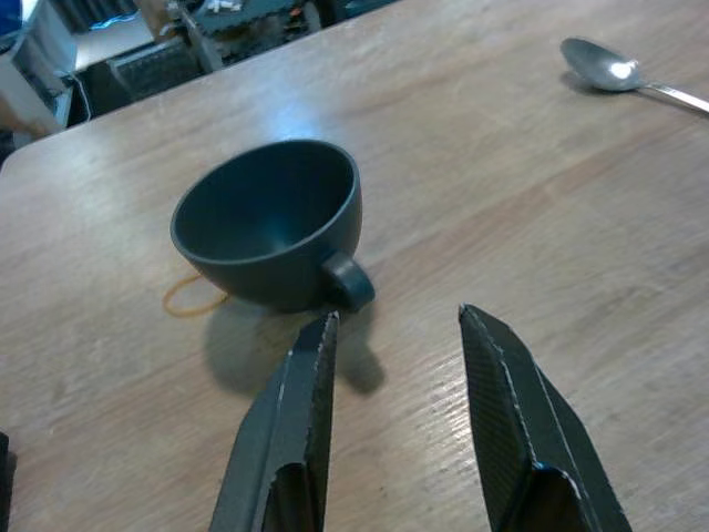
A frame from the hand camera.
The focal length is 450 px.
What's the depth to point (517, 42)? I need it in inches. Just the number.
16.4
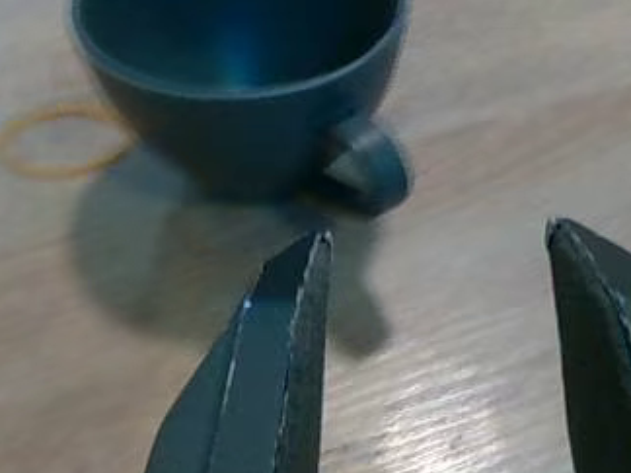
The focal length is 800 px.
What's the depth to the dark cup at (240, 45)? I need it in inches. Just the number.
10.5
